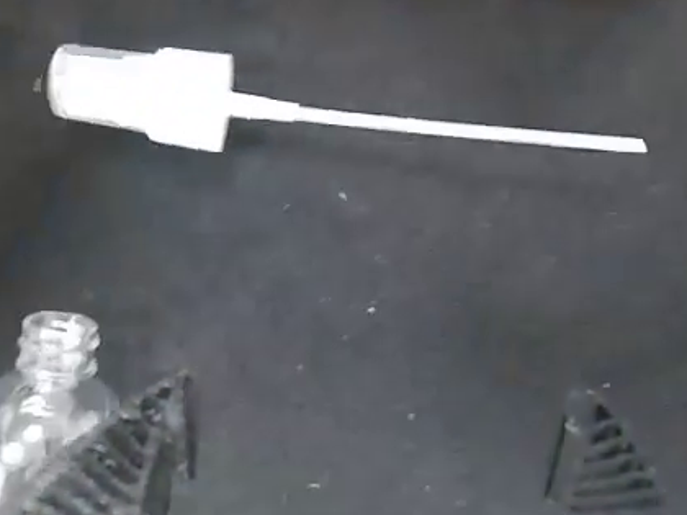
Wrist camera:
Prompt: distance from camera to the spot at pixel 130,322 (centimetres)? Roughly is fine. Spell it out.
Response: Twenty centimetres

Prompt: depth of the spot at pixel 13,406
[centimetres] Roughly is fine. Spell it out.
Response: Eighteen centimetres

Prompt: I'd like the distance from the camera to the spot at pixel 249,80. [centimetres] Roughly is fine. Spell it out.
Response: Nineteen centimetres

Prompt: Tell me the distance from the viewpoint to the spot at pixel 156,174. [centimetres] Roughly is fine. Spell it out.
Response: Nineteen centimetres

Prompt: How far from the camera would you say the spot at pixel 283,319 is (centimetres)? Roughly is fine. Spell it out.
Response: Twenty centimetres

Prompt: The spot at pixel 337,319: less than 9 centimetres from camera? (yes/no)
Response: No

